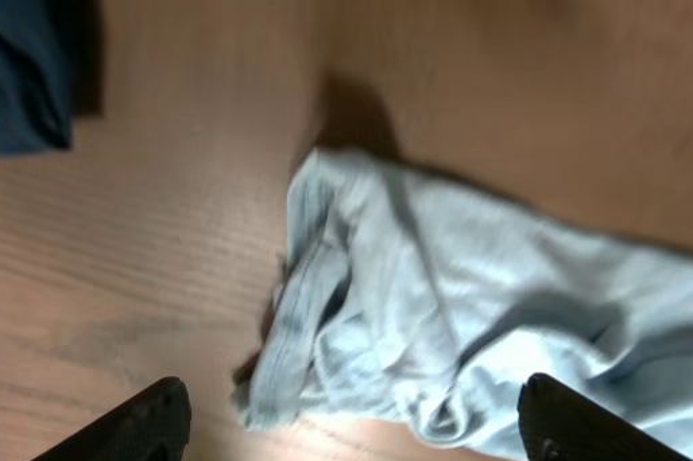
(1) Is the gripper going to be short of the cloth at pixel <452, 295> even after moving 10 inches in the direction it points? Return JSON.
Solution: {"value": false}
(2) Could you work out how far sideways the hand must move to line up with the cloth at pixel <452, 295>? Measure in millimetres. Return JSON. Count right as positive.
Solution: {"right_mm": 53}
